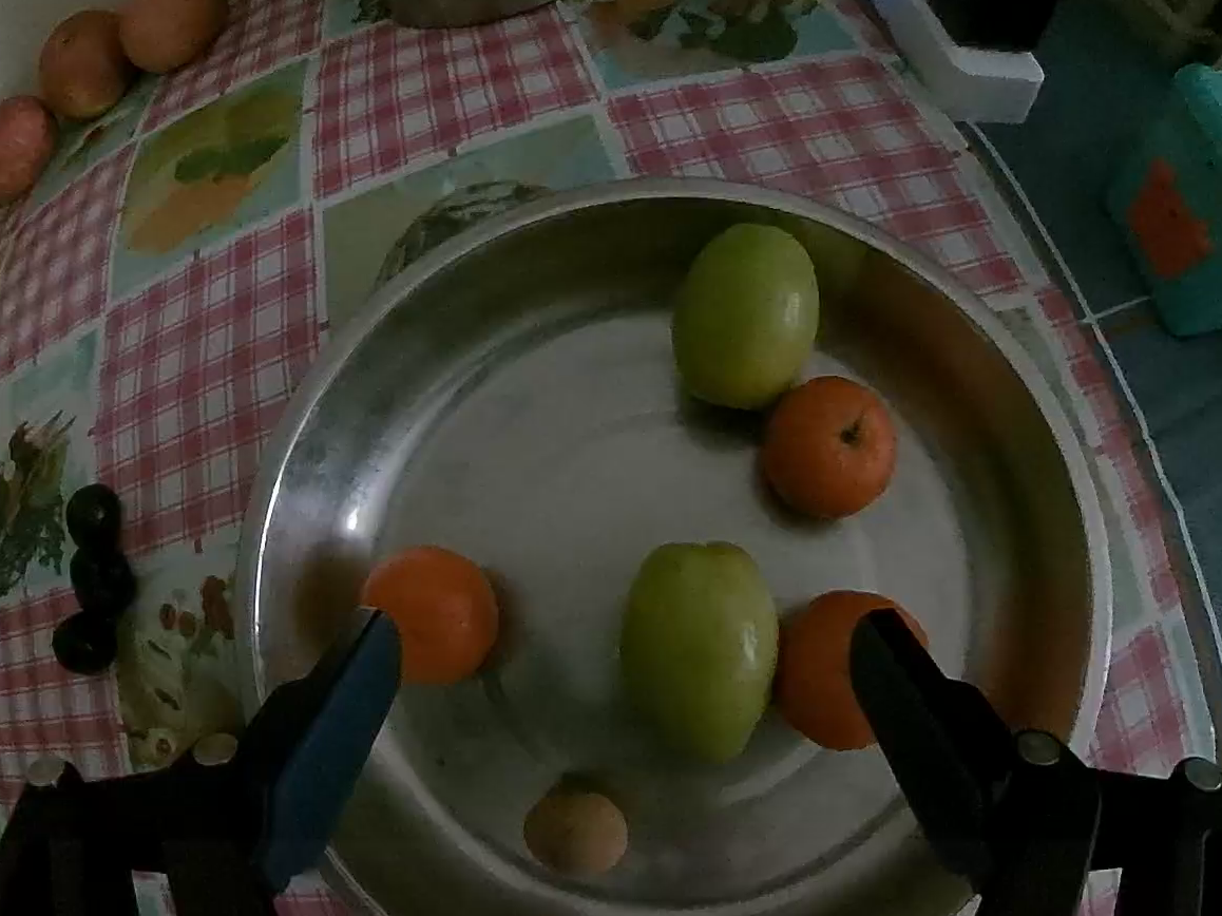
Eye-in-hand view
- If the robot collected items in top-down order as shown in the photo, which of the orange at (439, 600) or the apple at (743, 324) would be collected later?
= the orange
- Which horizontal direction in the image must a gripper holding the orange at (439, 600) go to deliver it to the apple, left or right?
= right
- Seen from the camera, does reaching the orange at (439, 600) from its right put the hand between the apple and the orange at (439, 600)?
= yes
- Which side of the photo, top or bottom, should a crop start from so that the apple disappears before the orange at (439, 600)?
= top
